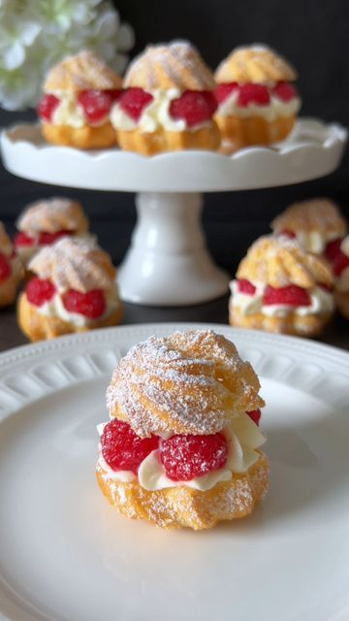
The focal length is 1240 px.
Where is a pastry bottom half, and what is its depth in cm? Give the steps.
Position in the image: (189, 500)
Endpoints: (111, 504), (267, 490)
Apparent span = sqrt((267 - 111)^2 + (504 - 490)^2) = 157 px
Real span: about 5.1 cm
Depth = focal length * real span / apparent span = 1240 * 5.1 / 157 = 40.3 cm
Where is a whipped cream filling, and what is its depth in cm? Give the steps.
Position in the image: (235, 464)
Endpoints: (105, 477), (264, 441)
Apparent span = sqrt((264 - 105)^2 + (477 - 441)^2) = 163 px
Real span: about 5.4 cm
Depth = focal length * real span / apparent span = 1240 * 5.4 / 163 = 41.1 cm
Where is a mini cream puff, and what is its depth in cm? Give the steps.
Position in the image: (182, 433)
Endpoints: (180, 526), (184, 332)
Apparent span = sqrt((184 - 180)^2 + (526 - 332)^2) = 194 px
Real span: about 6.4 cm
Depth = focal length * real span / apparent span = 1240 * 6.4 / 194 = 40.9 cm
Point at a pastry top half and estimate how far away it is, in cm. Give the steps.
Position in the image: (182, 384)
Endpoints: (107, 392), (256, 376)
Apparent span = sqrt((256 - 107)^2 + (392 - 376)^2) = 150 px
Real span: about 4.9 cm
Depth = focal length * real span / apparent span = 1240 * 4.9 / 150 = 40.5 cm
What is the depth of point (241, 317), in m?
0.582
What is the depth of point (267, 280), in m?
0.573
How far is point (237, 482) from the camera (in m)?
0.409
